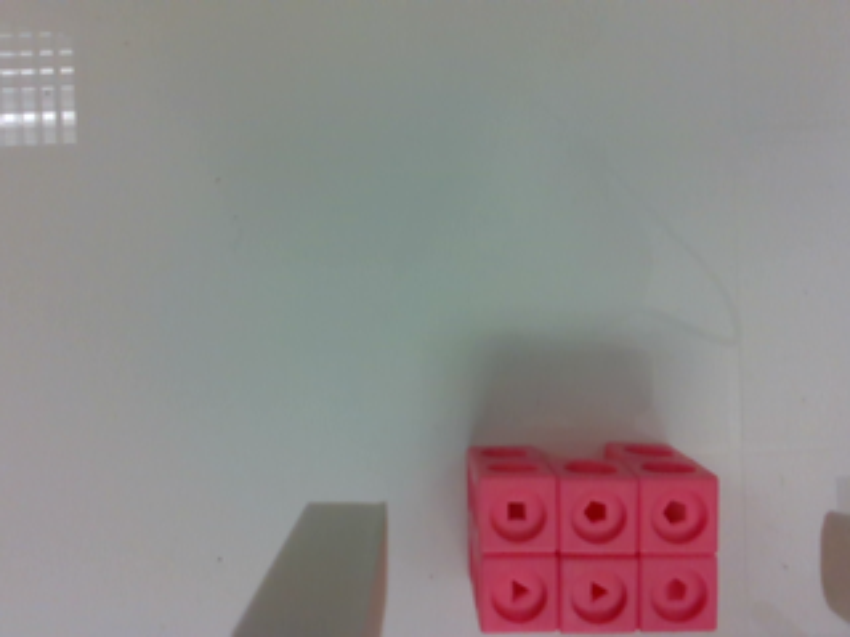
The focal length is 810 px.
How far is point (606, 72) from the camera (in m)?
0.23
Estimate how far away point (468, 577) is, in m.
0.24
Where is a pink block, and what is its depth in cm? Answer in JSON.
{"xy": [678, 585], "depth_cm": 20.7}
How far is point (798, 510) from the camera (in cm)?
24.0
